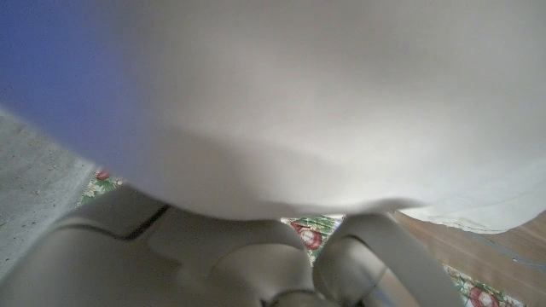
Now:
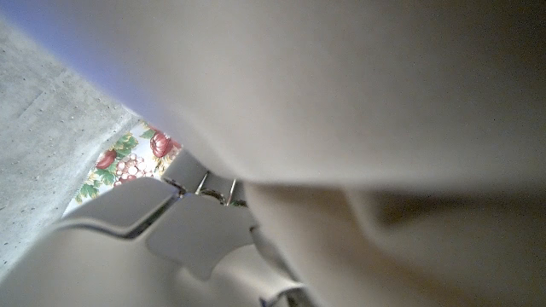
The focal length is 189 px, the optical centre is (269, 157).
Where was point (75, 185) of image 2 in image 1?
[75, 197]
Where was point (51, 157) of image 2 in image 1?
[51, 170]
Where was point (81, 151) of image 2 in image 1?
[81, 163]
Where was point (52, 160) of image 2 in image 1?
[52, 173]
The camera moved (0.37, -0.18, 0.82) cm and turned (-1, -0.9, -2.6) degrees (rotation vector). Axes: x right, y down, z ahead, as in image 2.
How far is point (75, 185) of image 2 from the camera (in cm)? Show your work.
Match in image 1: (75, 197)
Lens distortion: small
Corrected for the turn = (75, 197) rotated by (1, 0.9, 2.6) degrees = (80, 184)
Parallax in x = 80 - 75 = 5 px, too small to triangulate
Depth ~ 43.3 cm
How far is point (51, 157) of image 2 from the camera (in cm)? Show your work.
Match in image 1: (51, 170)
Lens distortion: small
Corrected for the turn = (51, 170) rotated by (1, 0.9, 2.6) degrees = (58, 157)
Parallax in x = 58 - 51 = 7 px, too small to triangulate
Depth ~ 37.4 cm
